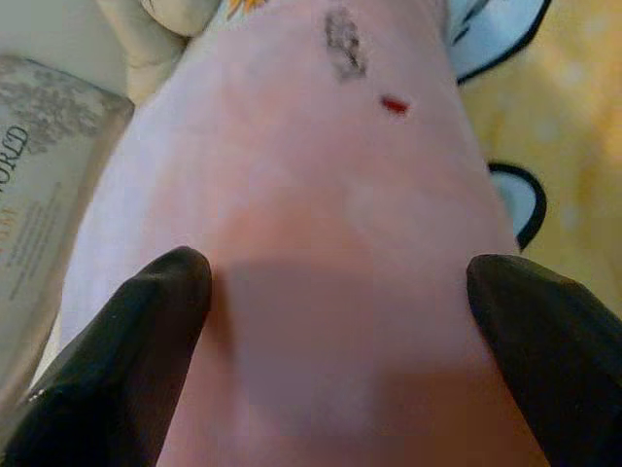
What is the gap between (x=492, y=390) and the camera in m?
0.086

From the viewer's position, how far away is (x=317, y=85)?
13.6 centimetres

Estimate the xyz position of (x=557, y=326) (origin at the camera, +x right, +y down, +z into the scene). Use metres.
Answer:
(0.043, 0.017, 0.069)

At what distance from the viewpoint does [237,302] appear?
0.334ft

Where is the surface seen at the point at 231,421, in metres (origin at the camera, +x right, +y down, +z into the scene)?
(-0.018, 0.043, 0.089)

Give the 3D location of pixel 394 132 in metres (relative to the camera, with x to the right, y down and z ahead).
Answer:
(0.026, -0.031, 0.124)

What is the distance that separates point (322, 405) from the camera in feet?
0.290

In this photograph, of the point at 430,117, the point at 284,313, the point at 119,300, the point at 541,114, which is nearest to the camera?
the point at 119,300

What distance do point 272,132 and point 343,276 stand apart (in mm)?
55

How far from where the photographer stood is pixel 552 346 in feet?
0.232

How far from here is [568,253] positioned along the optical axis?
14.5 cm

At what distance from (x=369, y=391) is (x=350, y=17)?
5.27 inches

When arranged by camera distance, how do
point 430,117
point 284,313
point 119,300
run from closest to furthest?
point 119,300 < point 284,313 < point 430,117

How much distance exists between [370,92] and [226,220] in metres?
0.065

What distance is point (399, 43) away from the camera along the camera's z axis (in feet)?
0.486

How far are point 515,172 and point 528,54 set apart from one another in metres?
0.066

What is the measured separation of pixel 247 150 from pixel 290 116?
18mm

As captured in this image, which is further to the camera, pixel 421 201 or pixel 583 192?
pixel 583 192

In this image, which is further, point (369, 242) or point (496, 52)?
point (496, 52)

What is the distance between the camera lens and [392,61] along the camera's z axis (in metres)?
0.142

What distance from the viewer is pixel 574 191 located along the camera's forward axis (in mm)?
151

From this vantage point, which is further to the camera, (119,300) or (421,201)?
(421,201)

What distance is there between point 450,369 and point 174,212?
9.2 centimetres
